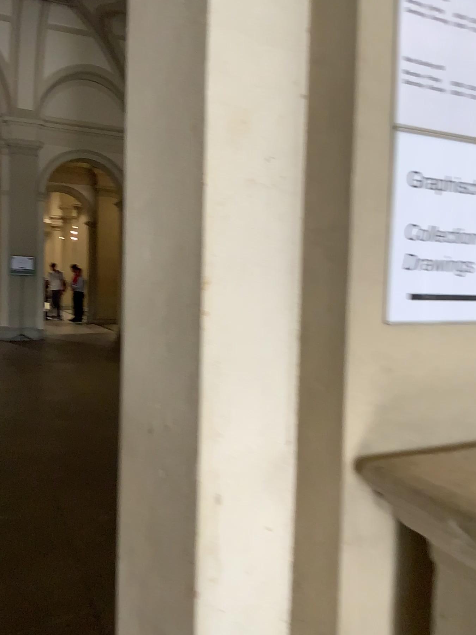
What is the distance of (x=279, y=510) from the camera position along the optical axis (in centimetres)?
97

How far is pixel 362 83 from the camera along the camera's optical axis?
2.81 ft

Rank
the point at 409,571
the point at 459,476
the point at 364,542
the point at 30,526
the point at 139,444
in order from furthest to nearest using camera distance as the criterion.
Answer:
the point at 30,526, the point at 139,444, the point at 364,542, the point at 409,571, the point at 459,476

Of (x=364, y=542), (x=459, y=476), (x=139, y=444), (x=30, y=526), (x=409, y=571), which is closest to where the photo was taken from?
(x=459, y=476)

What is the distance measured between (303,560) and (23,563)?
2.05 meters

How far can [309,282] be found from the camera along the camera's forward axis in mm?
893

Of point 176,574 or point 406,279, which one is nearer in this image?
point 406,279

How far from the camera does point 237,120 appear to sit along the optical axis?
3.03ft

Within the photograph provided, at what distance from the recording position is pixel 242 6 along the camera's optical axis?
0.90m

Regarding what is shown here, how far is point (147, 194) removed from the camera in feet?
3.83

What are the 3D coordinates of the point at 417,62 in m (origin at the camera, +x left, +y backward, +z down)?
(-0.28, -0.89, -0.40)

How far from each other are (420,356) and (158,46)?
0.72 metres

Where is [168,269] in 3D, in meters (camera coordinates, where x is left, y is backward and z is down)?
(0.13, -1.04, -0.09)

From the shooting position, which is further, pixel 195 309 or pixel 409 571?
pixel 195 309

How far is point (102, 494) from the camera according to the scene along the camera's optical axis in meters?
3.37

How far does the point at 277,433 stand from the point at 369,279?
12.2 inches

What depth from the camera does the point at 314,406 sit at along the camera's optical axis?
91 cm

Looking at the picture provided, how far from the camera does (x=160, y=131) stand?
1.19 meters

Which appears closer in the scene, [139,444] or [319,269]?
[319,269]

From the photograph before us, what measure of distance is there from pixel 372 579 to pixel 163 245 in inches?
28.2

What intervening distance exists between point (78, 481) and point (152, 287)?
283cm

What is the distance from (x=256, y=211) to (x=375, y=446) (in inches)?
16.5

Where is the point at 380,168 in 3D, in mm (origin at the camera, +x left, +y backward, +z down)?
(-218, -858, -228)
